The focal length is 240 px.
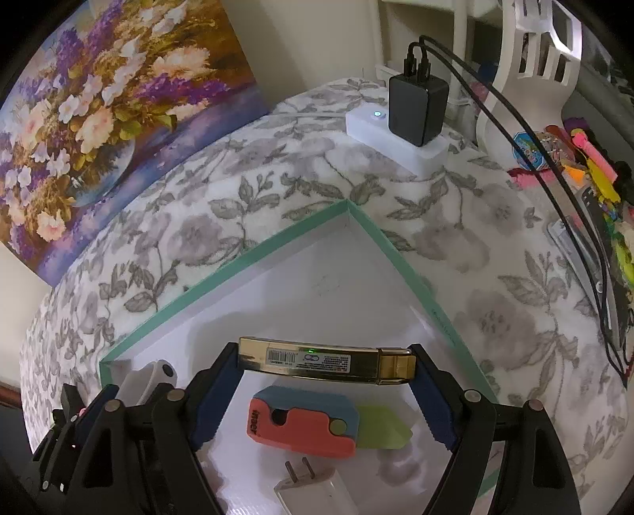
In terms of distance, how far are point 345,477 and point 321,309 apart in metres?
0.12

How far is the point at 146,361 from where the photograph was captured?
0.18 meters

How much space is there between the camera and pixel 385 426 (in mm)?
125

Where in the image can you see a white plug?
[317, 491]

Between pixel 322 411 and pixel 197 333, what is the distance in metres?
0.12

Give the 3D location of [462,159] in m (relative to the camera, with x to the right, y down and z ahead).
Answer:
(0.159, -0.135, 0.216)

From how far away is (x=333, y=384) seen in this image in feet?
0.51

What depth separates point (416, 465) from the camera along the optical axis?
0.12m

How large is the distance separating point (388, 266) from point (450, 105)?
1.058 feet

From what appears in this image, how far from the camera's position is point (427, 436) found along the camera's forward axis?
0.13m

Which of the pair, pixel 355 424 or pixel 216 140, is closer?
pixel 355 424

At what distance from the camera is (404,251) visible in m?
0.19

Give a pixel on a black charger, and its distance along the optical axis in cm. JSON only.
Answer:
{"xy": [415, 107], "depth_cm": 15.5}

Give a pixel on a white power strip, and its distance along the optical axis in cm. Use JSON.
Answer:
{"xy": [396, 139], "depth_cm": 20.4}

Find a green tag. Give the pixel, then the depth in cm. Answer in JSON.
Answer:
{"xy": [380, 428], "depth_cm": 12.5}

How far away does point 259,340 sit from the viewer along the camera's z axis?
0.346 ft

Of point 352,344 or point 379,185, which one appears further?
point 379,185

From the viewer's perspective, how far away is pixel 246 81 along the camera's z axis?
251 mm

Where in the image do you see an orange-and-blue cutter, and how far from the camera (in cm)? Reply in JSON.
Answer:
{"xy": [303, 422], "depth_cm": 12.9}

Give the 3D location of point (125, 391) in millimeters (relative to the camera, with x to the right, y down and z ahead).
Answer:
(-147, 84, 123)

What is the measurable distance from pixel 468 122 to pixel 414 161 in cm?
22.5

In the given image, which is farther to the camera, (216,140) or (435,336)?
(216,140)
